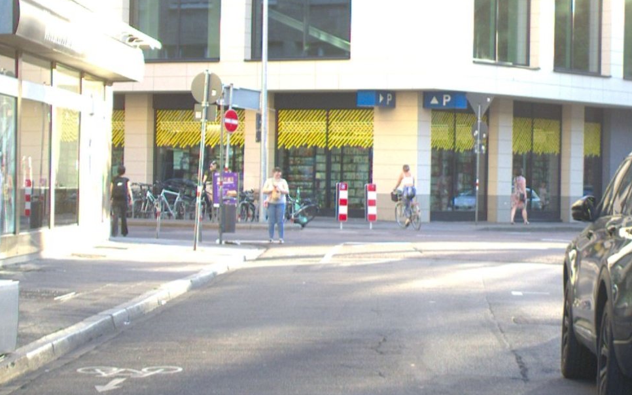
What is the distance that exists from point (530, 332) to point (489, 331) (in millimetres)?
386

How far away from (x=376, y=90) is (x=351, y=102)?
2670 millimetres

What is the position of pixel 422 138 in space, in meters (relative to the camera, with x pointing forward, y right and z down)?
(65.44, 3.12, -1.73)

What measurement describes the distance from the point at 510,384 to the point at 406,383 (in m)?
0.76

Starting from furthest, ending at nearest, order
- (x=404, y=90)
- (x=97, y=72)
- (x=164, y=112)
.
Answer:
(x=164, y=112), (x=404, y=90), (x=97, y=72)

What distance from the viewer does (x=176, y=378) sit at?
16.1 metres

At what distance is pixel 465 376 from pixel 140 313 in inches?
274

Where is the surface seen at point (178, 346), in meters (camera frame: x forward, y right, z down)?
(18.89, -1.16, 1.25)

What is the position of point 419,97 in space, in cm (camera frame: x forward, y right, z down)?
(6539, 302, -290)

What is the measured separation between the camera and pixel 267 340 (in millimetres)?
19665

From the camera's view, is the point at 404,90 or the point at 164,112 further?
the point at 164,112

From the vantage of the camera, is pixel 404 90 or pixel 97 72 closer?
pixel 97 72

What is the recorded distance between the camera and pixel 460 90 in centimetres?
6495

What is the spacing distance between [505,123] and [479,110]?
299 cm

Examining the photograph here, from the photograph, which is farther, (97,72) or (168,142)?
(168,142)

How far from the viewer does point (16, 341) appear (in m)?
16.8

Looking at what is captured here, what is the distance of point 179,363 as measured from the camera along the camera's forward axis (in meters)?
17.3

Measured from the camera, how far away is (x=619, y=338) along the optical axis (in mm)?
14151

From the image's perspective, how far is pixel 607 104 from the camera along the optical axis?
73848mm

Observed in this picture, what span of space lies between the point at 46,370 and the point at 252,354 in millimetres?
1979

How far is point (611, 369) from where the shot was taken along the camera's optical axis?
54.1 ft

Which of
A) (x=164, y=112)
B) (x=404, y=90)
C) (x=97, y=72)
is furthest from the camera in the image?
(x=164, y=112)

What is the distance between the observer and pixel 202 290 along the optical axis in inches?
1092
